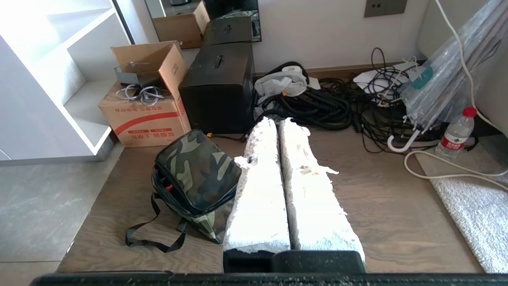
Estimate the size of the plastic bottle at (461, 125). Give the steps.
Physical span ≈ 19.9 cm
Endpoints: (443, 158), (472, 107)
Span in pixels = sqrt((472 - 443)^2 + (158 - 107)^2) = 59 px
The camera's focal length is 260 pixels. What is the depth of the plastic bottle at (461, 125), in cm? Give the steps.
Distance from the camera = focal length * physical span / span in pixels = 260 * 19.9 / 59 = 87.7 cm
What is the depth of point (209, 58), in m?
1.125
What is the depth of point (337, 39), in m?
1.235
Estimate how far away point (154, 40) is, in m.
1.245
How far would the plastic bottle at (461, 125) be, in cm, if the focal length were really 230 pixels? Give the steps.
Distance from the camera = focal length * physical span / span in pixels = 230 * 19.9 / 59 = 77.6 cm
